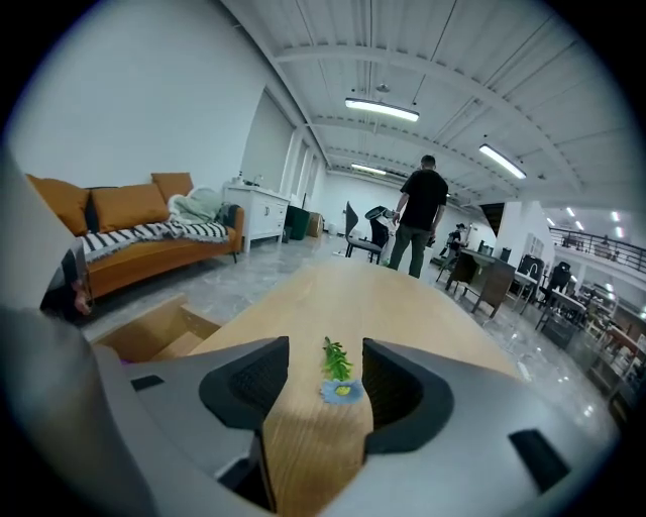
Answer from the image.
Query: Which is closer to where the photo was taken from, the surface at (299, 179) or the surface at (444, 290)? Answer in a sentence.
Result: The surface at (444, 290) is nearer.
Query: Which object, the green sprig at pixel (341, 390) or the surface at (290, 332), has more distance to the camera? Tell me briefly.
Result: Probably the surface at (290, 332).
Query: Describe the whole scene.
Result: A gripper is held over a light wooden table in a large white room with a curved-beam ceiling and strip lights. An orange-brown sofa stands against the left wall, and a person in a black top stands beyond the table. Desks and chairs fill the right side of the room.
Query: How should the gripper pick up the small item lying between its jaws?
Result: Close the jaws gently around the stem so the soft petals and leaves aren't crushed.
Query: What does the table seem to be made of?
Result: Light-coloured wood
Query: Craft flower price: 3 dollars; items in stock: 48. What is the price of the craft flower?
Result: The craft flower costs 3 dollars.
